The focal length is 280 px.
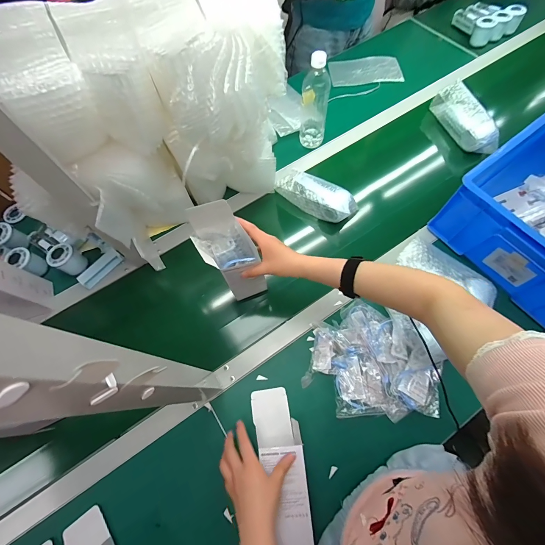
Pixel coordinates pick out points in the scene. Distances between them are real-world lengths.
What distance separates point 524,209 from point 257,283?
25.85 inches

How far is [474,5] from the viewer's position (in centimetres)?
93.0

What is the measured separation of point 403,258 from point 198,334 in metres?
0.61

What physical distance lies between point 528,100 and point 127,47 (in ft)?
6.36

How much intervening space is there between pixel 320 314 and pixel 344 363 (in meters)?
0.11

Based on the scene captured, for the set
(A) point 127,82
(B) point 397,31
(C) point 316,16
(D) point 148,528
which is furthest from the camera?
(B) point 397,31

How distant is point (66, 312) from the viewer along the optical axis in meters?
0.68

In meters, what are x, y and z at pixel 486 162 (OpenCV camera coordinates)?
(0.404, -0.207, 0.532)

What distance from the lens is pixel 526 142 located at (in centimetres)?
64.6

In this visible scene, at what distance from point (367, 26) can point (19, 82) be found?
1.02m

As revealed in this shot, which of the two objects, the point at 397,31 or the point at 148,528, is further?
the point at 397,31

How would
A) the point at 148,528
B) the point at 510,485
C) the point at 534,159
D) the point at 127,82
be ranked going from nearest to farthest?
the point at 510,485
the point at 127,82
the point at 148,528
the point at 534,159

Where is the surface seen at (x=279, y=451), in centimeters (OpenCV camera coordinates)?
(1.1, 28.6, 45.0)

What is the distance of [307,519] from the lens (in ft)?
1.35

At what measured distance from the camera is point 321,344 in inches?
22.06

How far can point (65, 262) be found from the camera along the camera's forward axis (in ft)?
2.00

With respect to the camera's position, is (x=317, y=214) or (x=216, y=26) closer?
(x=216, y=26)

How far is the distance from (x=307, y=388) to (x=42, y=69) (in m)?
0.64

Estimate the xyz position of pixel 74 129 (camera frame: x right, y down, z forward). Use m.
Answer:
(-0.281, -0.203, 0.400)

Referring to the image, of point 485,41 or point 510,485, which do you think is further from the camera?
point 485,41

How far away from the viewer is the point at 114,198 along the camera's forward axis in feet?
1.59

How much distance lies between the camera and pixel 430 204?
0.84 meters

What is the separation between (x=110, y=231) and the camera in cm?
48.6
